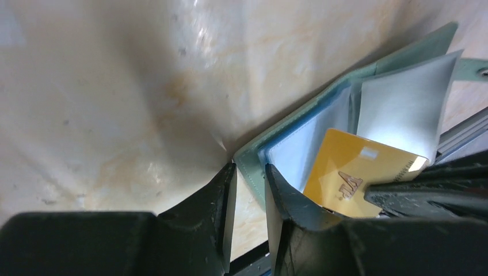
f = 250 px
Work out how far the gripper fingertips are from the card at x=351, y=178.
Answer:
71 millimeters
